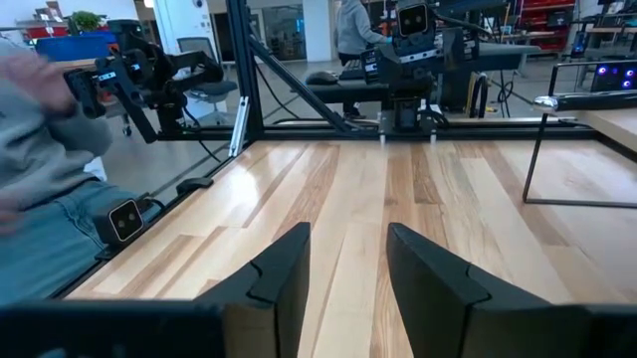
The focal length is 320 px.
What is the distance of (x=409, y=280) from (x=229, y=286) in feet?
0.15

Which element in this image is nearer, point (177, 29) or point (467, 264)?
point (467, 264)

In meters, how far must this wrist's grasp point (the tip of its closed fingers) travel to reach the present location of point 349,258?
0.26

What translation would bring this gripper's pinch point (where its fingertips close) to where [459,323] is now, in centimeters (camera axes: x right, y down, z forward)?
(1.6, 0.9, -4.8)

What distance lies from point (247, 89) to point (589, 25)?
4.70m

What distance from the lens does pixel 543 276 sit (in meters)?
0.31

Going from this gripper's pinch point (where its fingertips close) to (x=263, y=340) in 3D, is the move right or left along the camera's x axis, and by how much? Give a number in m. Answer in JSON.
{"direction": "left", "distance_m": 0.019}

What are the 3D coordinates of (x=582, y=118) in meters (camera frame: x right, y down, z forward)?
(0.255, -0.060, 0.310)

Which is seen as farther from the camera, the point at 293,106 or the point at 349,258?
the point at 293,106

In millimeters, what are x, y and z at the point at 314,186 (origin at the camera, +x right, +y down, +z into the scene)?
(-7, 9, 541)

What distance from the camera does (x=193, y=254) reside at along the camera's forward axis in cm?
38.9

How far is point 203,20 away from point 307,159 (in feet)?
10.85

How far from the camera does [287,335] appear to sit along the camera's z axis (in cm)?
7.0

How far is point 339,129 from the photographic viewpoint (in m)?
0.77

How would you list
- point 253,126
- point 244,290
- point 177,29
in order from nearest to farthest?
point 244,290
point 253,126
point 177,29

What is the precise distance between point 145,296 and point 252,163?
0.37m

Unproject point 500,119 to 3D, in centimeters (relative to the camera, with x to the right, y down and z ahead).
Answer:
(43.2, -14.6, 76.7)

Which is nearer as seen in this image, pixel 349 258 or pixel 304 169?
pixel 349 258

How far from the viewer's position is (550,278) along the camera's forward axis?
12.26 inches

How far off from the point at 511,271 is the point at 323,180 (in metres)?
0.31

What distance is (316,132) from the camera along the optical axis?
2.544 ft

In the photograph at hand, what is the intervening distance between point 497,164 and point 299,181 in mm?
350

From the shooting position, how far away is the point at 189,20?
322.7 cm

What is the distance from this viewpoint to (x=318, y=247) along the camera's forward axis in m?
0.39

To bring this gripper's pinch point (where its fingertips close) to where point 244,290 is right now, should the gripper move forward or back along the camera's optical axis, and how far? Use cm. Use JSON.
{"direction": "back", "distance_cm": 4.7}

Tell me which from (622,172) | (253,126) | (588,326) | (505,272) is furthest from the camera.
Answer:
(253,126)

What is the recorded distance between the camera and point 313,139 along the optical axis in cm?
77.7
